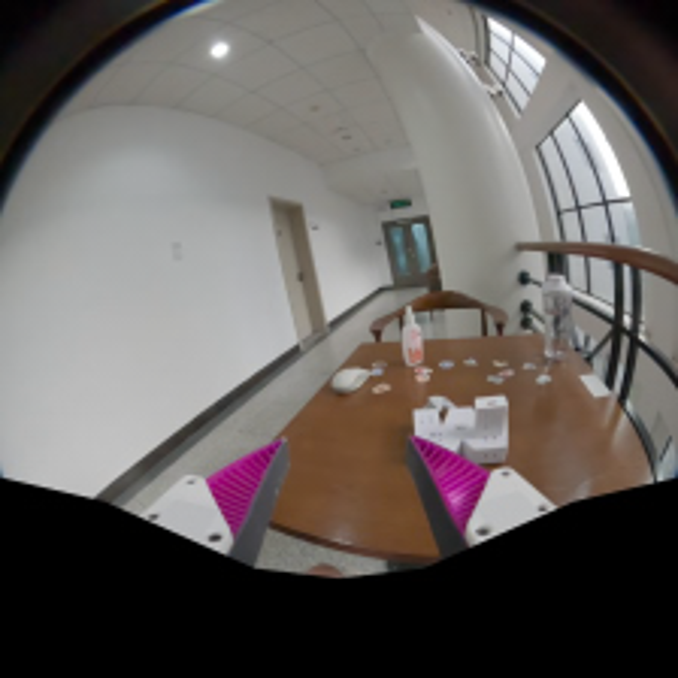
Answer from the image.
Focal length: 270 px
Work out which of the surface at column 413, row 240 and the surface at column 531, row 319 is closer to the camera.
The surface at column 531, row 319
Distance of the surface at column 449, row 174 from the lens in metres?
1.41 m
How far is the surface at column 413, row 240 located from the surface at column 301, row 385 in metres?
5.78 m
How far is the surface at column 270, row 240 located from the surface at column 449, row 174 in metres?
2.28 m
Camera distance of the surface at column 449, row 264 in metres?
1.64 m
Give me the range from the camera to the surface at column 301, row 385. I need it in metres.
2.43 m
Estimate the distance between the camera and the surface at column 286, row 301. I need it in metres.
3.24 m
